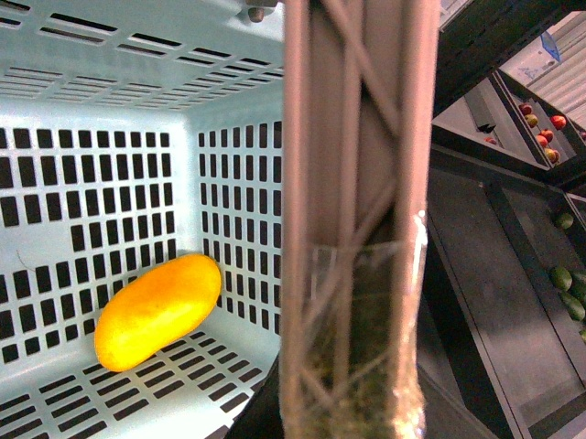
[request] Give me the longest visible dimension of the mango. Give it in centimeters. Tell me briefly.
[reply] About 11 centimeters, I think.
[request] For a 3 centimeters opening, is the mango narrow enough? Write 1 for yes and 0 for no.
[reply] 0
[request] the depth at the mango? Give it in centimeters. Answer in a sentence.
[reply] It's roughly 28 centimeters from the lens.
